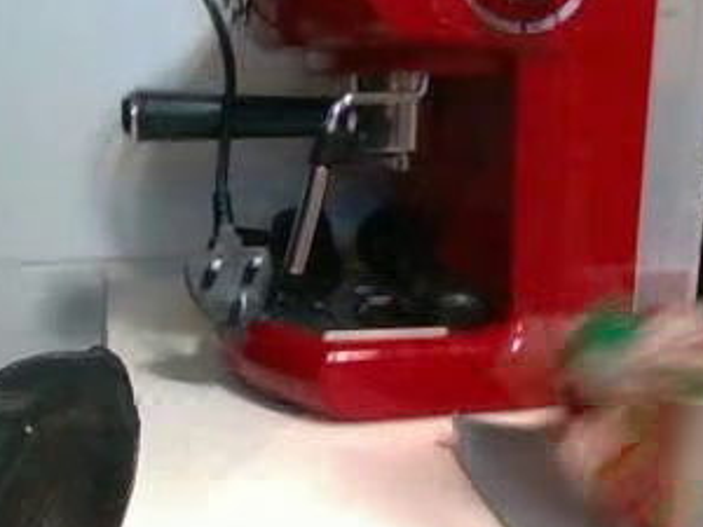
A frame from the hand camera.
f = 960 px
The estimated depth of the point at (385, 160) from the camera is 53.3 cm.
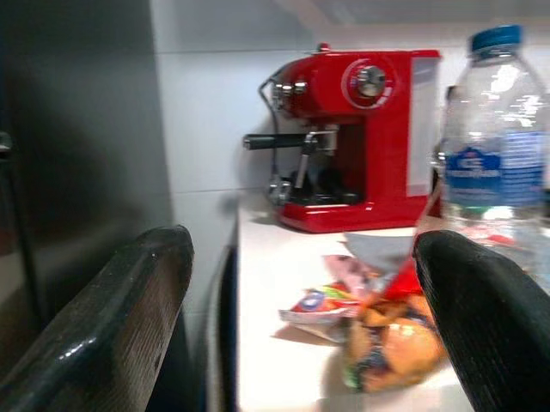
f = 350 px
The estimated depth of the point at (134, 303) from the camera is 6.3 cm.
